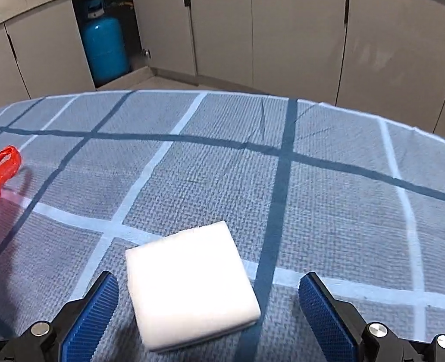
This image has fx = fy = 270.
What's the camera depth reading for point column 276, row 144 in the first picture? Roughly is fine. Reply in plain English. The distance from the camera to point column 276, row 144 in the first picture is 23 cm.
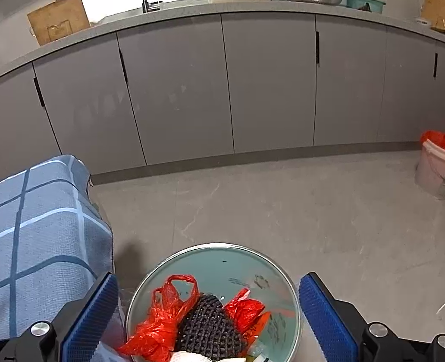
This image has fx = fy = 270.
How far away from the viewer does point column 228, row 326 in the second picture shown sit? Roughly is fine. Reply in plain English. Measured from the camera, point column 228, row 326 in the second picture shown is 31 cm away.
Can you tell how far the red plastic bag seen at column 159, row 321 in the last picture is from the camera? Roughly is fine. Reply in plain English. Measured from the camera, the red plastic bag seen at column 159, row 321 in the last picture is 28 cm away.
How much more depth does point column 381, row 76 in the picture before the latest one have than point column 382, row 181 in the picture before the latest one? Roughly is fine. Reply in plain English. Point column 381, row 76 in the picture before the latest one sits deeper in the scene than point column 382, row 181 in the picture before the latest one, by 62 cm.
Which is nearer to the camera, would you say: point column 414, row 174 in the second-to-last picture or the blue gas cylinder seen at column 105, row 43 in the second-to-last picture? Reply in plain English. Of the blue gas cylinder seen at column 105, row 43 in the second-to-last picture and point column 414, row 174 in the second-to-last picture, the one nearer the lens is point column 414, row 174 in the second-to-last picture.
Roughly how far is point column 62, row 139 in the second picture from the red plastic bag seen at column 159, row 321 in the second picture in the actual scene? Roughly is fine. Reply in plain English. Taking depth into account, point column 62, row 139 in the second picture and the red plastic bag seen at column 159, row 321 in the second picture are 116 cm apart.
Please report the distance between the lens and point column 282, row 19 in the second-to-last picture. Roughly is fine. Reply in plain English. Point column 282, row 19 in the second-to-last picture appears at a camera distance of 94 cm.
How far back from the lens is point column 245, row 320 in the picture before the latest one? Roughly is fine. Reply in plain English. The distance from the camera to point column 245, row 320 in the picture before the latest one is 11 cm.
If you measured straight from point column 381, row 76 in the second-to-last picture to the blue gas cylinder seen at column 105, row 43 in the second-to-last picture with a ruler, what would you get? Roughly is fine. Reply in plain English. A string stretched from point column 381, row 76 in the second-to-last picture to the blue gas cylinder seen at column 105, row 43 in the second-to-last picture would measure 154 cm.
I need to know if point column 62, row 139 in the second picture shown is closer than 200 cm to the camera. yep
